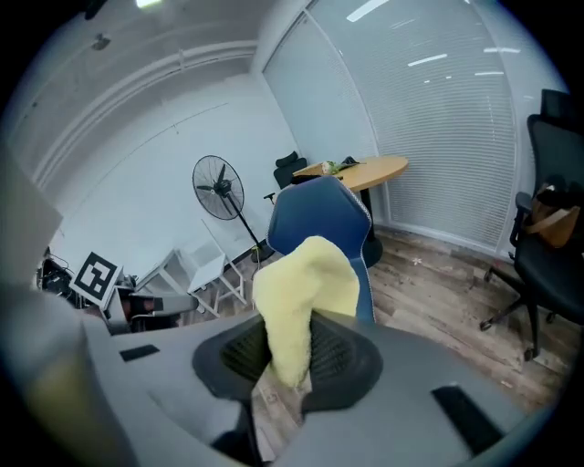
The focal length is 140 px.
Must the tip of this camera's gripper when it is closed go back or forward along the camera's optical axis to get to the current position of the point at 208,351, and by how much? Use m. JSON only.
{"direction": "back", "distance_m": 0.062}

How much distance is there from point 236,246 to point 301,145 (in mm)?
1719

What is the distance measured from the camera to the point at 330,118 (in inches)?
42.79

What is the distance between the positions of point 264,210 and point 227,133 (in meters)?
1.195

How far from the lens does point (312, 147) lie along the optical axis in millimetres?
1546

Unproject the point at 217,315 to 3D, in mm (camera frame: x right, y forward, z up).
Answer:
(-730, 1165, -763)

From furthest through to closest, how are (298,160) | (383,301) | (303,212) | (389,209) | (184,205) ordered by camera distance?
(298,160) → (184,205) → (389,209) → (383,301) → (303,212)

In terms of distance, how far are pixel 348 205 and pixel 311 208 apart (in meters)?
0.147

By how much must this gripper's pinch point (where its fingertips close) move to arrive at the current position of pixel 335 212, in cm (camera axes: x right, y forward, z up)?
(18.2, 41.7, 15.8)

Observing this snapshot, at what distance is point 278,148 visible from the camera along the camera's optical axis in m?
1.793

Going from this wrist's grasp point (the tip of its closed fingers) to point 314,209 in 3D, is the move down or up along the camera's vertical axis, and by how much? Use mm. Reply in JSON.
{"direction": "up", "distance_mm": 173}

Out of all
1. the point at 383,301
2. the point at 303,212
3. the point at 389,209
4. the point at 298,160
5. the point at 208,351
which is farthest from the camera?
the point at 298,160

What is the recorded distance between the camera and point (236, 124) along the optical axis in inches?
57.73

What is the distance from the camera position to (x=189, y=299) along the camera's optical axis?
18.5 centimetres

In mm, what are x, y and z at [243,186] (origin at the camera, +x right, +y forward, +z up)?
(-665, 1777, 721)

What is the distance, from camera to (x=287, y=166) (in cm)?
184.6

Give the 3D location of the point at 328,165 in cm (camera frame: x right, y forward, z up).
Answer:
(25.7, 87.4, 51.0)

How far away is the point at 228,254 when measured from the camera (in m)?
1.905

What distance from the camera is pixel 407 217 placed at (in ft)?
3.522

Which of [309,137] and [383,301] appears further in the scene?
[309,137]

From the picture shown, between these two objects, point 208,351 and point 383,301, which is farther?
point 383,301

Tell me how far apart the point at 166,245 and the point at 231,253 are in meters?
0.906

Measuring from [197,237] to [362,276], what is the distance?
1409mm

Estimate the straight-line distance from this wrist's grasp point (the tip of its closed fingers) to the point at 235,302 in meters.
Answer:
1.442

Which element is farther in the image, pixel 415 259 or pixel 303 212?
pixel 415 259

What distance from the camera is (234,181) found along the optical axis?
1.329 meters

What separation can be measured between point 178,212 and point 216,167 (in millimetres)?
795
